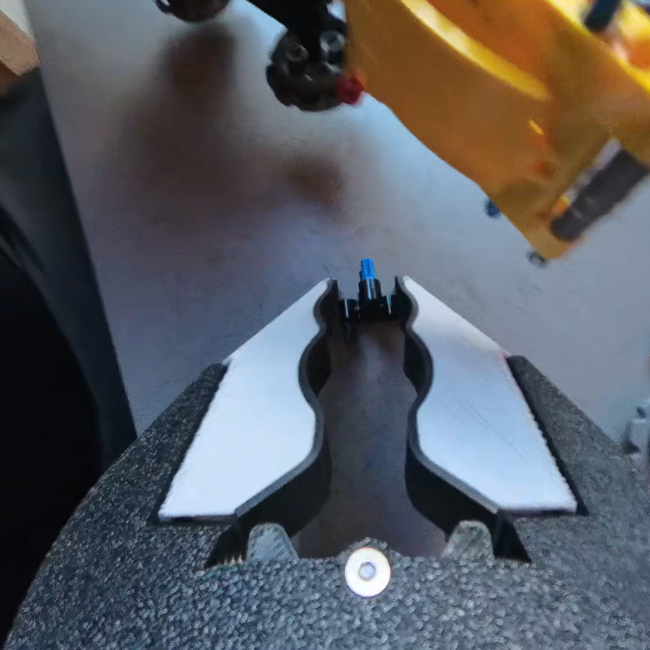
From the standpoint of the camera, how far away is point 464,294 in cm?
14.6

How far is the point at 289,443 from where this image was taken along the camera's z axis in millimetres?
76

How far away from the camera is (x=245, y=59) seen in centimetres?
18.4

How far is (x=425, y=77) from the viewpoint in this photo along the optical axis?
6.3 centimetres

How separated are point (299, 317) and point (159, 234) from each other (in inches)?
3.73

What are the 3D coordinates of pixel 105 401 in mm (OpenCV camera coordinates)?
(-131, 46, 256)

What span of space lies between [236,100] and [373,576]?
0.192 meters

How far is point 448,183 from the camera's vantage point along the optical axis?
0.156 m

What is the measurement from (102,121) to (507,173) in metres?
0.195

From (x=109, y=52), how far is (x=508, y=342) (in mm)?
225

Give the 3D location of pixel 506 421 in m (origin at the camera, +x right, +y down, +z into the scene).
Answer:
(0.037, 0.020, 0.075)

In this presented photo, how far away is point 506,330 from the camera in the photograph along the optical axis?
5.55 inches

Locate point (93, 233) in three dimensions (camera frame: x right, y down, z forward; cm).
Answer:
(-9.7, -4.0, 18.1)

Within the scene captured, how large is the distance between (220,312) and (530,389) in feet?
0.396

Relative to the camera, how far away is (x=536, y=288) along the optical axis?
14.2cm

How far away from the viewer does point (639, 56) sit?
4.0 cm

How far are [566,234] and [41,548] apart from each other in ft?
0.861

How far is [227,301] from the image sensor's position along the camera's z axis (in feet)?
0.538
